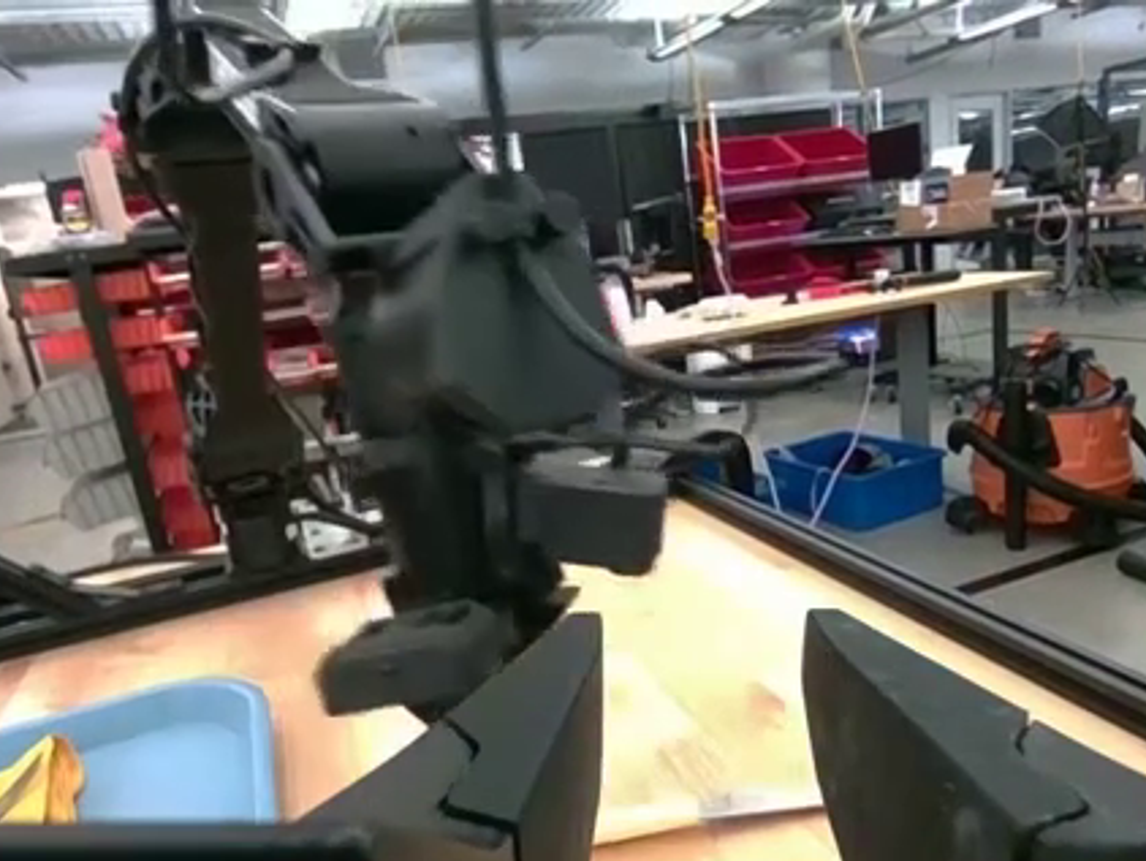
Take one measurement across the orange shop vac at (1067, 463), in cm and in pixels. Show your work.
Real size ≈ 55.4 cm
Edge pixels: (1064, 337), (1070, 533)
Apparent size = sqrt((1070 - 1064)^2 + (533 - 337)^2) = 196 px
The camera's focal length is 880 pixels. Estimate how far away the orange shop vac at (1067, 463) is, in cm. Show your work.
Distance = focal length * real size / apparent size = 880 * 55.4 / 196 = 248.7 cm
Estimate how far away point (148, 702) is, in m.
0.511
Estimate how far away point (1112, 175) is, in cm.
476.2
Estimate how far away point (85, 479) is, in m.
2.341
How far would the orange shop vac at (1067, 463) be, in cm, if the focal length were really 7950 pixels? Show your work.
Distance = focal length * real size / apparent size = 7950 * 55.4 / 196 = 2247.1 cm
